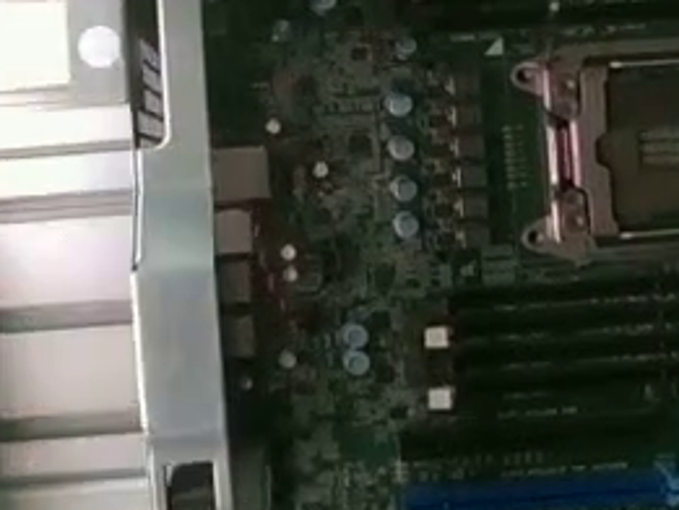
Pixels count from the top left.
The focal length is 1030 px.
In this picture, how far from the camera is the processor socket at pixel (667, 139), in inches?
The estimated depth of the processor socket at pixel (667, 139) from the camera is 14.1 inches.
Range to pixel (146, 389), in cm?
Relative to the camera, pixel (146, 389) sits at a depth of 20.5 centimetres.
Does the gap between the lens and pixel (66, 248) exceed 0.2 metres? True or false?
True
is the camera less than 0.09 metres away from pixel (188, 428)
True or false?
False
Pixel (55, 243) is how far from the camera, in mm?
The camera is separated from pixel (55, 243) by 370 millimetres.
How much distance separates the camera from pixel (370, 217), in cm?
From where the picture was taken, pixel (370, 217) is about 35.6 centimetres away.
